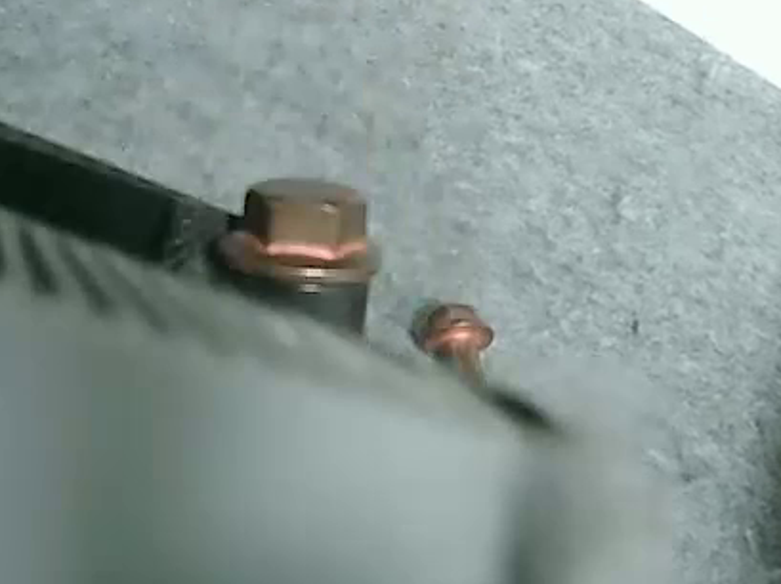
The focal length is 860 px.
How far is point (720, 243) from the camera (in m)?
0.326
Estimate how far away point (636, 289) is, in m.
0.296
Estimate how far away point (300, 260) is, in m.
0.098
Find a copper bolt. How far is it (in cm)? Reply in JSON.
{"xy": [451, 331], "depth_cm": 24.4}
